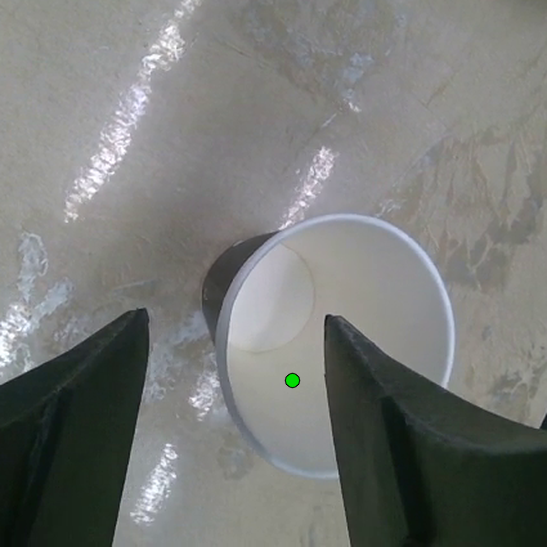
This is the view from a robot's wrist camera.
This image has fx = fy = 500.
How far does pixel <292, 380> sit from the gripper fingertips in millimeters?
131
